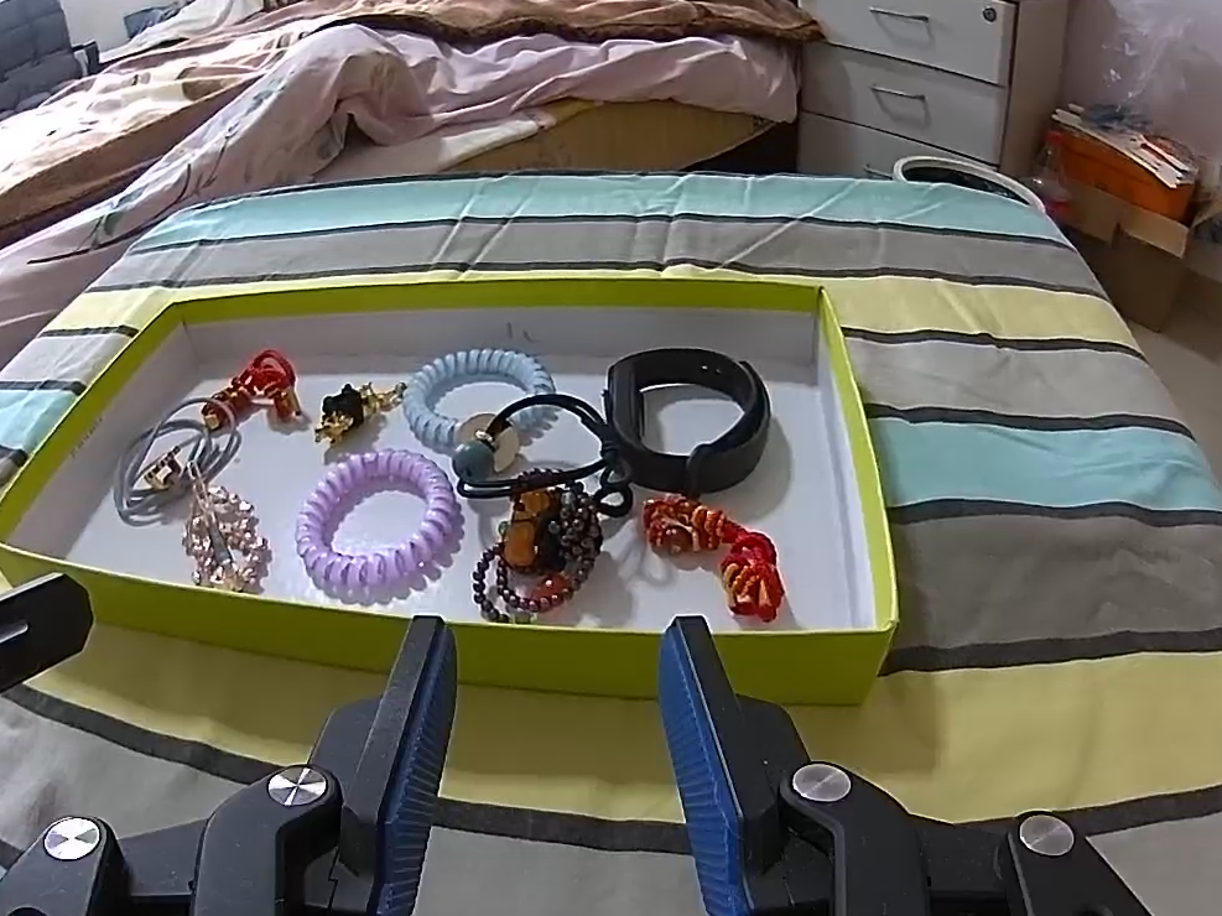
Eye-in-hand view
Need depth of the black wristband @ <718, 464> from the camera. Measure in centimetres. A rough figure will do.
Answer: 22 cm
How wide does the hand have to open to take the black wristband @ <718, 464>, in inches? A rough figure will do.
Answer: 2 in
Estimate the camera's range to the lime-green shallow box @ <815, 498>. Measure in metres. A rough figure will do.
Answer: 0.23 m
